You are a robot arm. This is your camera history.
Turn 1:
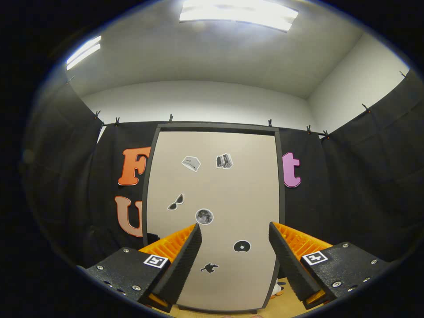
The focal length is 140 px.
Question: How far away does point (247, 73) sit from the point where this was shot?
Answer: 5.1 feet

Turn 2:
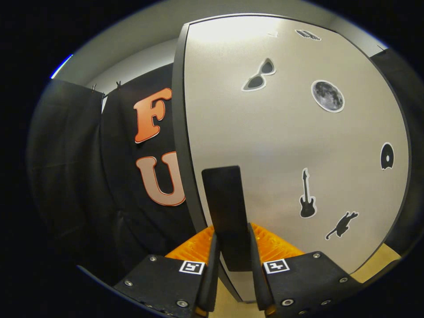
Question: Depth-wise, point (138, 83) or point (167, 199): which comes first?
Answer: Point (167, 199)

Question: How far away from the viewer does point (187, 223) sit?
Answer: 2.1 feet

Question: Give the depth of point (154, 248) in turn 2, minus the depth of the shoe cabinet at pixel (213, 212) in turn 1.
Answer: 1.2 feet

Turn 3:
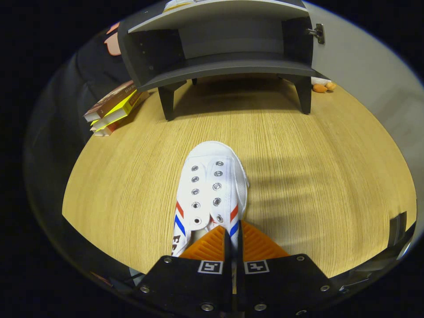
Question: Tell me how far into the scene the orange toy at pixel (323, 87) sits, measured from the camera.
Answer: 1.0 feet

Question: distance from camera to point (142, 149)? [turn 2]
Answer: 2.3 feet

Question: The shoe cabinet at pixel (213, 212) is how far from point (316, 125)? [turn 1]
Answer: 6.0 feet

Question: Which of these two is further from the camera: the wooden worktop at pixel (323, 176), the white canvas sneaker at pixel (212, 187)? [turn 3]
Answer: The wooden worktop

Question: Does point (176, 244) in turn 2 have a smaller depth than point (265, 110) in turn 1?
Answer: Yep

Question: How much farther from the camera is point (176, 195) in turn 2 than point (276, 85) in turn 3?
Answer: 1.0 feet

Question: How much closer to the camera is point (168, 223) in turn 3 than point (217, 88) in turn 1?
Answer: 4.8 feet

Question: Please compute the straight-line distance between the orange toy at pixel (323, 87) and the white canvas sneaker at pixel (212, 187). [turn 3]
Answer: 1.5 feet

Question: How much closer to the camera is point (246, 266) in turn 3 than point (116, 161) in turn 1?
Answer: 2.8 feet

